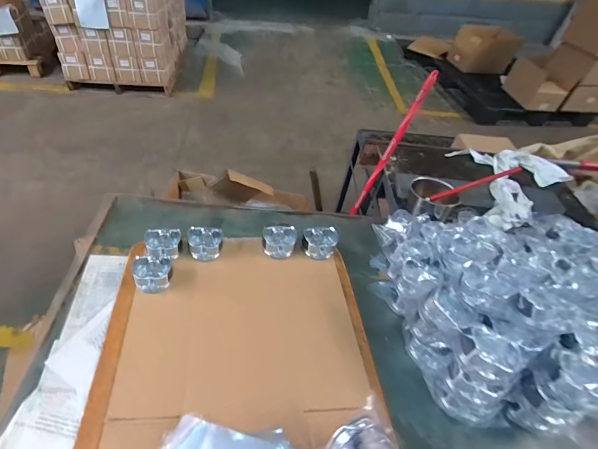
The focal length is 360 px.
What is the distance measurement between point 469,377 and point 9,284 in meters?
1.785

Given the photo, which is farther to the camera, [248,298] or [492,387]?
[248,298]

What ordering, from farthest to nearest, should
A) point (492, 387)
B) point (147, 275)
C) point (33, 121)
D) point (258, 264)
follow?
point (33, 121) → point (258, 264) → point (147, 275) → point (492, 387)

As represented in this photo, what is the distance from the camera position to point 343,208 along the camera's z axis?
175.1 cm

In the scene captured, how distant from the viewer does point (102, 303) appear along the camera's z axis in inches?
27.33

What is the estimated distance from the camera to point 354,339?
0.720 m

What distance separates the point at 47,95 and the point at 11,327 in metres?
1.646

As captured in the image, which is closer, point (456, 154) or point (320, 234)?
point (320, 234)

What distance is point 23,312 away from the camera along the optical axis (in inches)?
56.58

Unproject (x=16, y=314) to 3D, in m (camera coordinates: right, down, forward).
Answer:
(-1.226, 0.391, 1.418)

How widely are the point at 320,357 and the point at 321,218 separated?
0.391 m

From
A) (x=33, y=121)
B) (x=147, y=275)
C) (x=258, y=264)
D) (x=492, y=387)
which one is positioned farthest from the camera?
(x=33, y=121)

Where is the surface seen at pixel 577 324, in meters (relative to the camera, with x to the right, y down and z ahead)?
(0.451, 0.164, 0.643)

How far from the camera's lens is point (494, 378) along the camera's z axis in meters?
0.598

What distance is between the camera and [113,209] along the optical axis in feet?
2.821

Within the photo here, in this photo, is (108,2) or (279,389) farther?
(108,2)

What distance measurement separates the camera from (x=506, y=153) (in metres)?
1.263

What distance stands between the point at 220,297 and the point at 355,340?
0.284m

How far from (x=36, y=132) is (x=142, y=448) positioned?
89.12 inches

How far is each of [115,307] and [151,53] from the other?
2.389 m

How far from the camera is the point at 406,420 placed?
0.640m

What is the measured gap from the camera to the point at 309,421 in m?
0.609

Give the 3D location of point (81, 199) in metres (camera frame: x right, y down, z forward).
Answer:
(-1.289, -0.145, 1.963)
